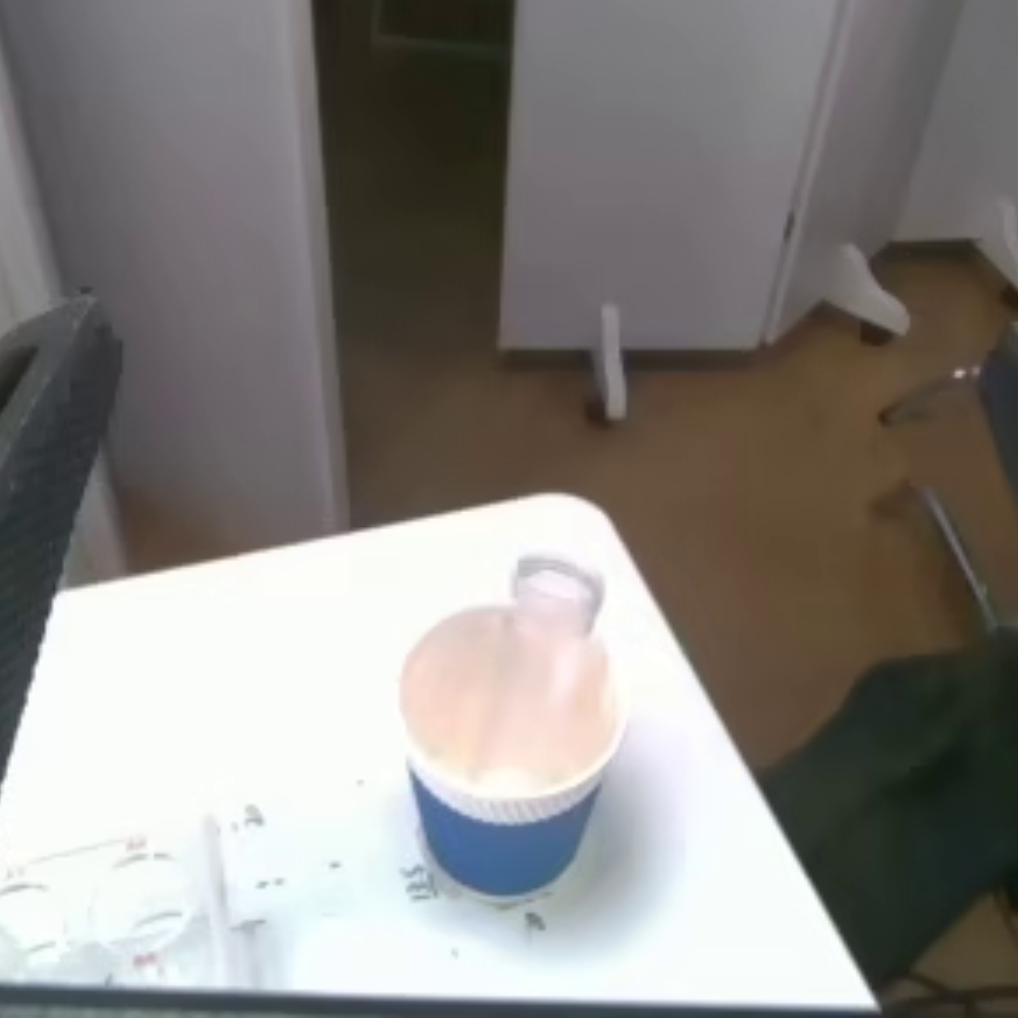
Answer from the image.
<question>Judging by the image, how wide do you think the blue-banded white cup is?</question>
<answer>0.066 m.</answer>
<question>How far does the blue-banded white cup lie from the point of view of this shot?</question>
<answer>0.370 m.</answer>
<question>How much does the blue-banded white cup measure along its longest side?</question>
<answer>0.098 m.</answer>
